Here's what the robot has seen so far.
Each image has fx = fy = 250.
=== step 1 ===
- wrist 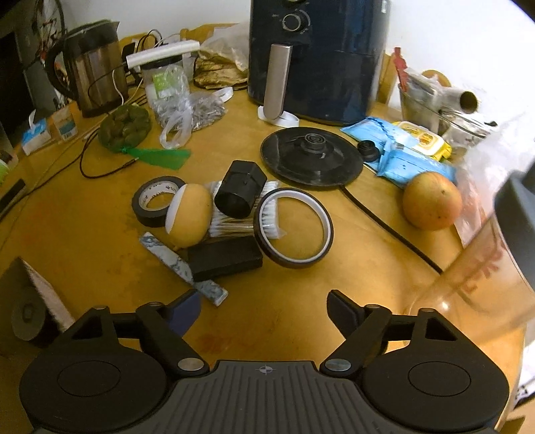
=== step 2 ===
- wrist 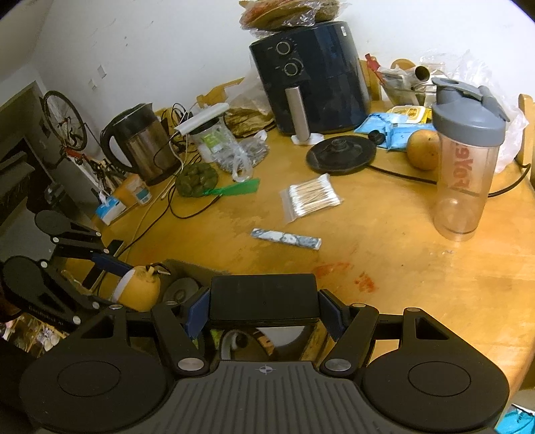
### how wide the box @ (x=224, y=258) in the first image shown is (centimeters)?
4

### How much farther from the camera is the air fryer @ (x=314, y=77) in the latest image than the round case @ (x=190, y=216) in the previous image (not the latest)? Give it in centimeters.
25

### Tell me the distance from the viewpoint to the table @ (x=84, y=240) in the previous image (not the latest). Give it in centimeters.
26

